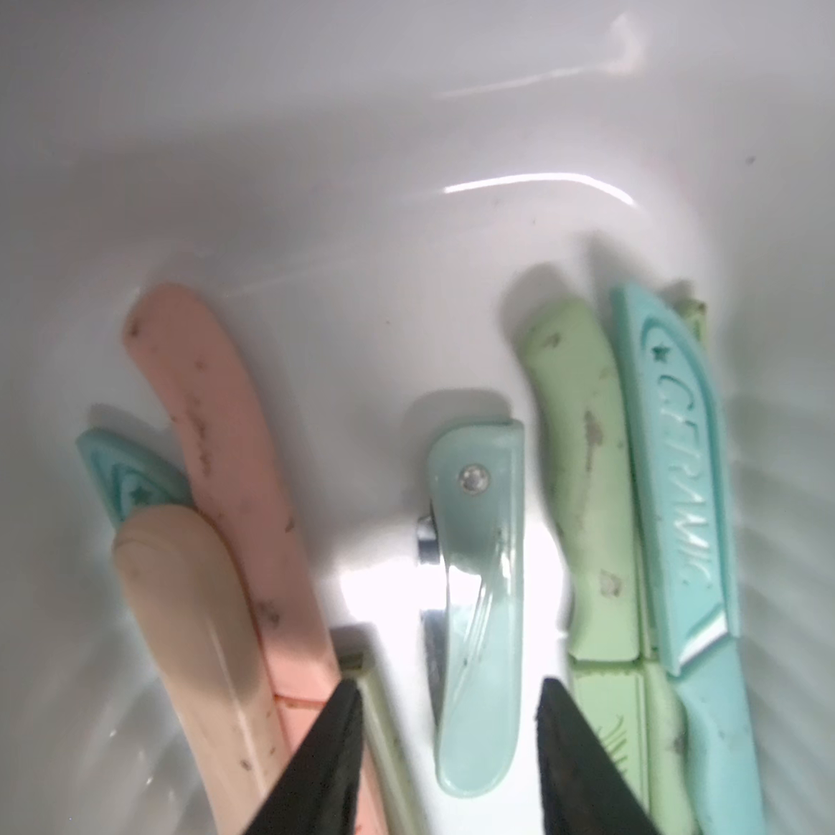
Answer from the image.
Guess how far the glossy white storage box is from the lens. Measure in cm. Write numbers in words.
nine centimetres

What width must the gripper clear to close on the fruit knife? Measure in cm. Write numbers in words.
two centimetres

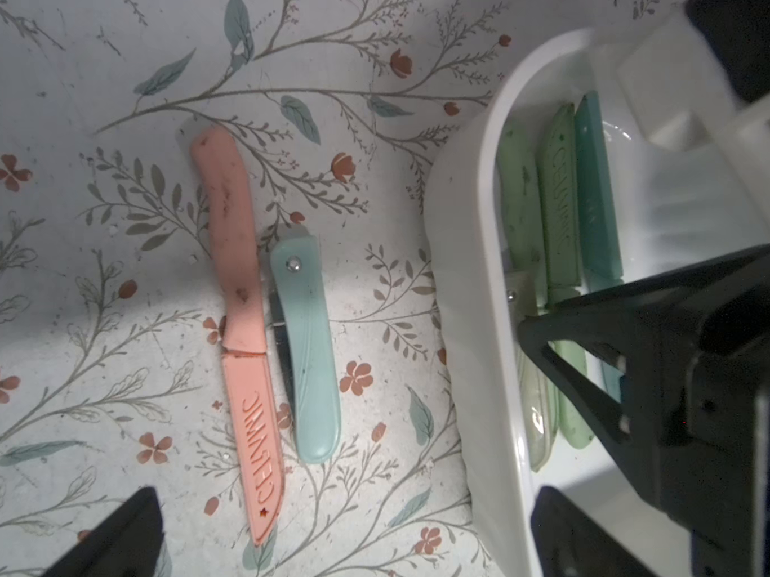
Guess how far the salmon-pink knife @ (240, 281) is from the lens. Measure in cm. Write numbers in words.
sixteen centimetres

